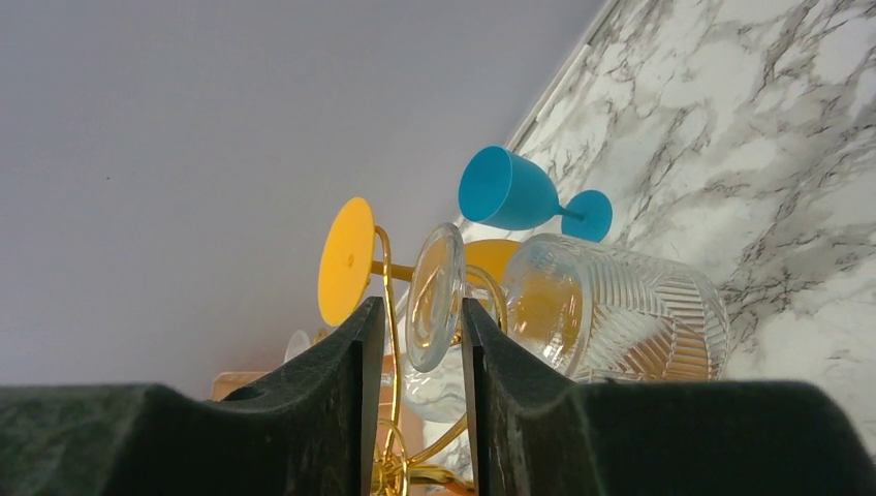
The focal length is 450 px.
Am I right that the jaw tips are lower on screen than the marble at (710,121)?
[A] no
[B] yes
B
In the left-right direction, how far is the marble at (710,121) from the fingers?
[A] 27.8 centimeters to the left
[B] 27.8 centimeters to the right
B
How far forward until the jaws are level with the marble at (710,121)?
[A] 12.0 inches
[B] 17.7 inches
A
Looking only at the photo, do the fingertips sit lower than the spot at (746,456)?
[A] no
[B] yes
A
